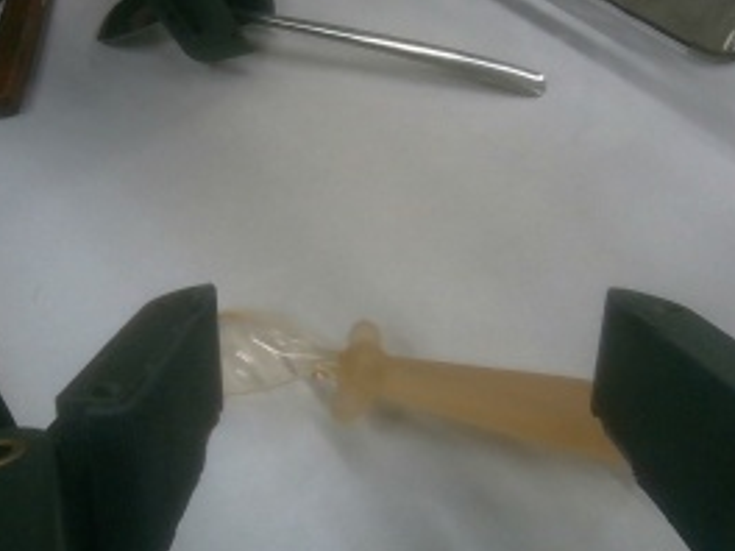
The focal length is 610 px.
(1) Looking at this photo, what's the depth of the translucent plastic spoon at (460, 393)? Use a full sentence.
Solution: In this image, the depth of the translucent plastic spoon at (460, 393) is roughly 14.8 cm.
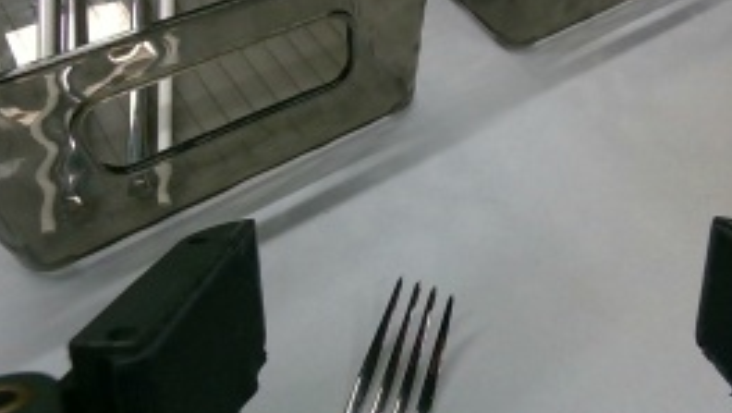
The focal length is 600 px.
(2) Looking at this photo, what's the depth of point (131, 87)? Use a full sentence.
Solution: In this image, the depth of point (131, 87) is roughly 16.5 cm.
